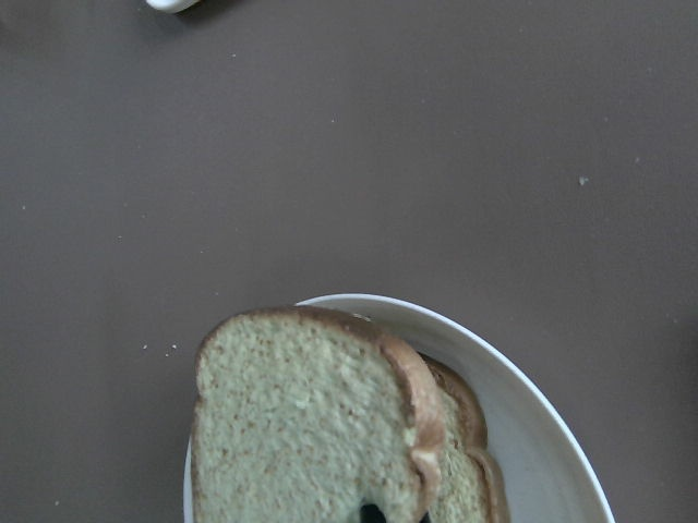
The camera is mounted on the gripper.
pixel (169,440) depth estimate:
0.308 m
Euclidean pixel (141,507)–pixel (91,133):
0.262 m
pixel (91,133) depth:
0.371 m
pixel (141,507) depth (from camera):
0.320 m
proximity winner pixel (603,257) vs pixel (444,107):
pixel (603,257)
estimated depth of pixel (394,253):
0.234 m
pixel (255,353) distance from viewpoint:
0.213 m
